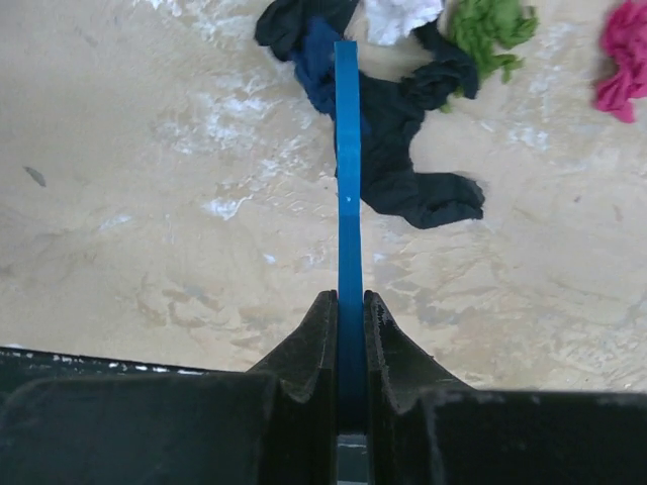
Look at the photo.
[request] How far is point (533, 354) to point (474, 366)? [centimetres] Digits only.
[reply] 5.1
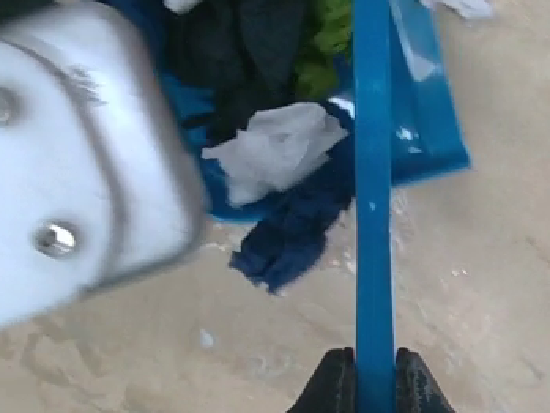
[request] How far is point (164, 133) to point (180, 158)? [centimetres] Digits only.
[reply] 0.6
